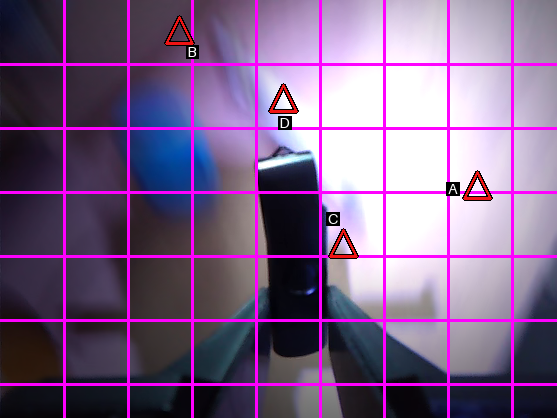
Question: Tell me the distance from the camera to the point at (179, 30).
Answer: About 236 mm.

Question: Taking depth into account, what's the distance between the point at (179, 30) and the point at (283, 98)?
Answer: About 75 mm.

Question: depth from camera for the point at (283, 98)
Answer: About 232 mm.

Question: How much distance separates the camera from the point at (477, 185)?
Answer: About 225 mm.

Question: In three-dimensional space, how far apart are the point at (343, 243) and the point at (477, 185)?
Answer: About 84 mm.

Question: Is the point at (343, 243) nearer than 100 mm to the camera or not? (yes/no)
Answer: No.

